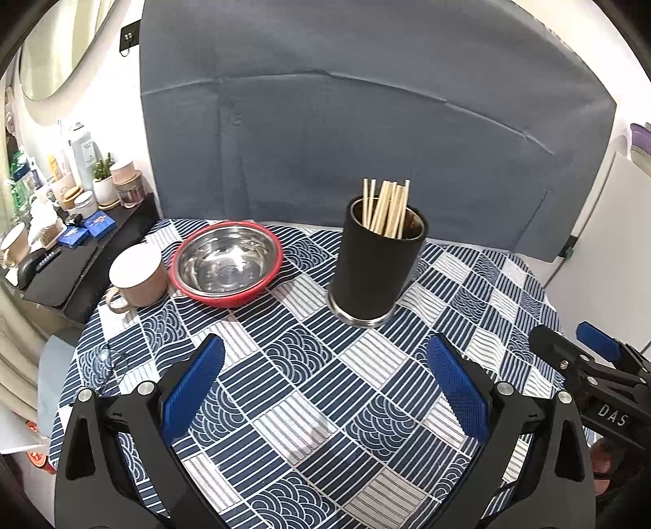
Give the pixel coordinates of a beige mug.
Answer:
(136,274)

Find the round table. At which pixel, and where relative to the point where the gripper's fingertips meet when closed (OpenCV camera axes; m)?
[525, 309], offset (0.460, 0.067, 0.301)

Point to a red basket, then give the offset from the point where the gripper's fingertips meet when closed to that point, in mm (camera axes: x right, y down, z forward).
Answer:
[226,262], offset (-170, -39, 283)

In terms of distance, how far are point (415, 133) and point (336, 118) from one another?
14.6 cm

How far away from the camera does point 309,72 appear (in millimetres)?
322

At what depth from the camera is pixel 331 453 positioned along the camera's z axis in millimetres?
232

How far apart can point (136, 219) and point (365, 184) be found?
47.9cm

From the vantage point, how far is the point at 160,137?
386 millimetres

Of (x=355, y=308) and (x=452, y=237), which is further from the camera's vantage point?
(x=452, y=237)

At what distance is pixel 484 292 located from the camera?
45.5 cm

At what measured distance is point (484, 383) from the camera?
6.9cm

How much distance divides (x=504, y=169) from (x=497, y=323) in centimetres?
32.9

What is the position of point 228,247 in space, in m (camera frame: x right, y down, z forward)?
(-0.171, -0.032, 0.422)

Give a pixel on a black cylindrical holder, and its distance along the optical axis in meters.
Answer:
(376, 264), 0.297 meters

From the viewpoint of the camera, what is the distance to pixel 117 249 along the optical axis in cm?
37.6

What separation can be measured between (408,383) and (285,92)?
1.616 feet

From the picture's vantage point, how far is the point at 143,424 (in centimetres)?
4.7

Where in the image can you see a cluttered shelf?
[61, 244]

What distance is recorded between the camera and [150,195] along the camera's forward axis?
1.538ft

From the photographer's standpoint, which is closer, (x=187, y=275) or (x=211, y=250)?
(x=187, y=275)

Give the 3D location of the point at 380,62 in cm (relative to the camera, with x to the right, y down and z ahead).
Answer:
(9.2, -33.2, 30.4)

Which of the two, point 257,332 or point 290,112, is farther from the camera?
point 290,112
